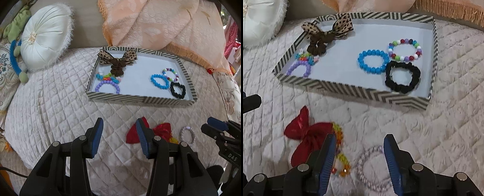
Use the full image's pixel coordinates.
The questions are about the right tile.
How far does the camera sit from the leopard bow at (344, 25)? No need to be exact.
0.35 m.
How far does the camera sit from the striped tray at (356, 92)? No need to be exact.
0.24 m.
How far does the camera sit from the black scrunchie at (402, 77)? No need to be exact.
0.26 m.
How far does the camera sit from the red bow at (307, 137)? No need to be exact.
0.21 m.
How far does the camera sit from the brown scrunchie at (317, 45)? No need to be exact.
0.34 m.
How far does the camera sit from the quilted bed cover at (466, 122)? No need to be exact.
0.19 m.
